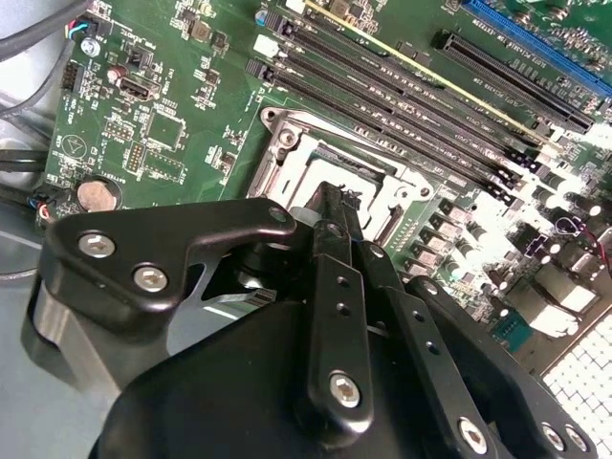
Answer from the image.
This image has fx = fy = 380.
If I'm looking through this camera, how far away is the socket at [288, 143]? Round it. It's 19 cm away.
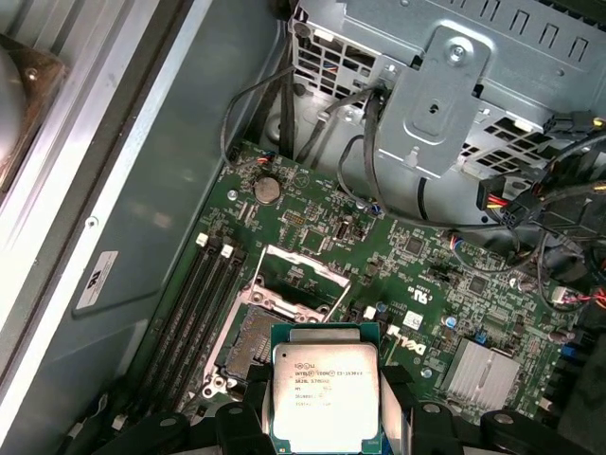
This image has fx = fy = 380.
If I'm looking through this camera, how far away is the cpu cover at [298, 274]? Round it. It's 29 cm away.
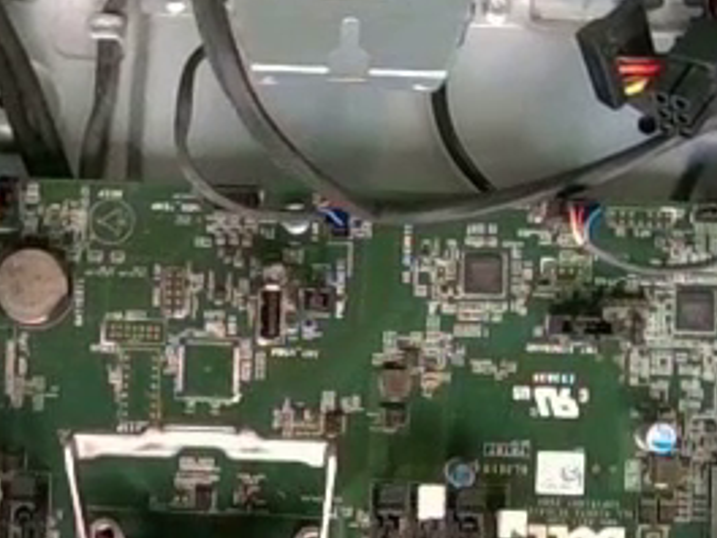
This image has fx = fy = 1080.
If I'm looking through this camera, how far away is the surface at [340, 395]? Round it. It's 29 cm away.
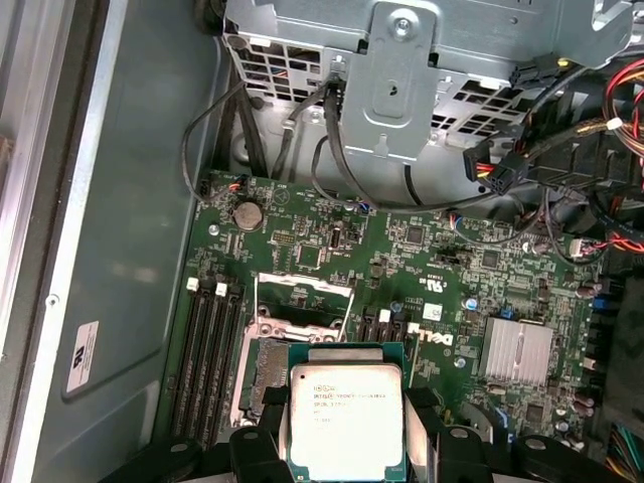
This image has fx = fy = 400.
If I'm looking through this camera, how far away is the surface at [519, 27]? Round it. It's 22 cm away.
